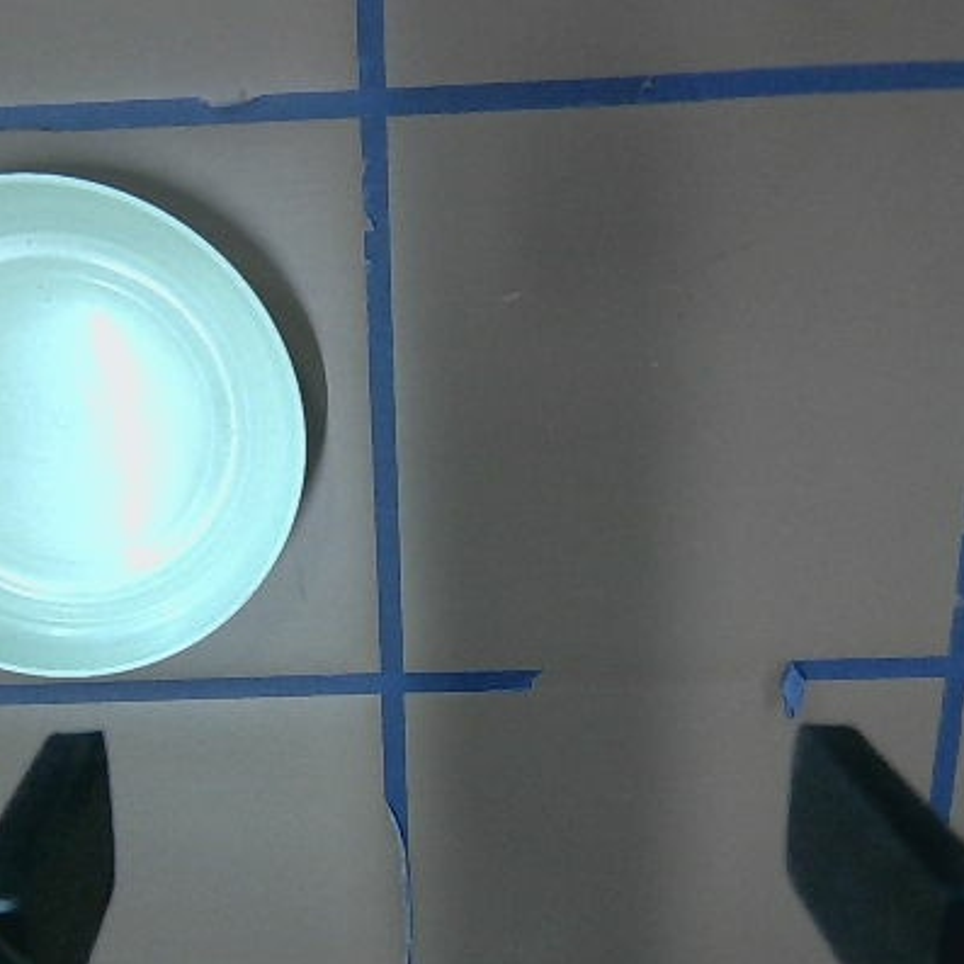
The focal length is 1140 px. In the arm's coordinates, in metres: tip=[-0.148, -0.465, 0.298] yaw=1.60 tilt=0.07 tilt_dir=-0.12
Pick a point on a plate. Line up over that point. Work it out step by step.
Plate: pixel (47, 411)
Spot straight below the gripper: (419, 369)
Offset right in the image ~ -0.147 m
Offset up in the image ~ -0.014 m
Image right, in the arm's axes = (cos(yaw), sin(yaw)) = (cos(1.60), sin(1.60)) = (-0.029, 1.000)
Image up, in the arm's axes = (-sin(yaw), cos(yaw)) = (-1.000, -0.029)
Move = offset right * image right + offset up * image up = -0.147 * (-0.029, 1.000) + (-0.014) * (-1.000, -0.029) = (0.018, -0.147) m
Goal = tip + move = (-0.148, -0.465) + (0.018, -0.147) = (-0.130, -0.612) m
Distance to move = sqrt(0.018**2 + (-0.147)**2) = 0.148 m
Lined up before the move (within 0.02 m)? 0.148 >= 0.02, so no
